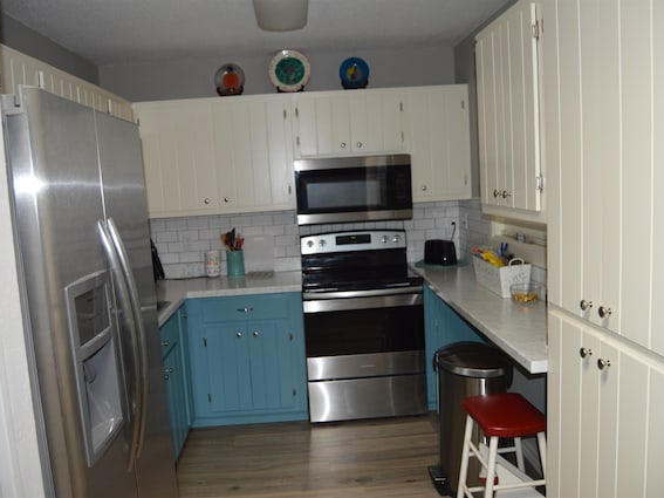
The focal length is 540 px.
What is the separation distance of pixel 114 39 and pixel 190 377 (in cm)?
211

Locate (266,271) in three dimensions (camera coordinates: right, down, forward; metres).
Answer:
(-0.49, 0.17, 4.01)

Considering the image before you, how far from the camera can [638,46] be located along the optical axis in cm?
116

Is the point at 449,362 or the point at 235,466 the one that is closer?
the point at 449,362

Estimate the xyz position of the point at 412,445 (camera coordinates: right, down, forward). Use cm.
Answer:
(48, 116, 321)

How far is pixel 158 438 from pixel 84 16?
6.89 ft

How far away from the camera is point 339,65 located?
3.85m

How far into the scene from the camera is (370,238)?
3.98 metres

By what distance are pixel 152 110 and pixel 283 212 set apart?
114cm

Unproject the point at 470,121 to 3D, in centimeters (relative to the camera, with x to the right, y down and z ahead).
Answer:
(94, -87, 370)

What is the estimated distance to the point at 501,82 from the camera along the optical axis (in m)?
2.19

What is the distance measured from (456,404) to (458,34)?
237cm

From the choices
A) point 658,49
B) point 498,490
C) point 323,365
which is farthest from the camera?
point 323,365

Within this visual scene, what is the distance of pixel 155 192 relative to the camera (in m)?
3.63

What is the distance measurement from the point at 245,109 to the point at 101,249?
2.16 meters

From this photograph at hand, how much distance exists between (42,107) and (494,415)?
1847mm

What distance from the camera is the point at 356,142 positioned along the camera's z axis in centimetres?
366

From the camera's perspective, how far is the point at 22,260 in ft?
4.47

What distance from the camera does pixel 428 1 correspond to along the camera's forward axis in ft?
9.34

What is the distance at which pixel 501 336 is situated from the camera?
2.06 metres

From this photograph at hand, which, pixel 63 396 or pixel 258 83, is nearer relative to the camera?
pixel 63 396

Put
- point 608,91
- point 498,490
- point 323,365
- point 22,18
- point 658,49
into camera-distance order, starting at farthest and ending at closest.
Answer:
point 323,365
point 22,18
point 498,490
point 608,91
point 658,49

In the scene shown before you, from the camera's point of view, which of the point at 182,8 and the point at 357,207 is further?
the point at 357,207
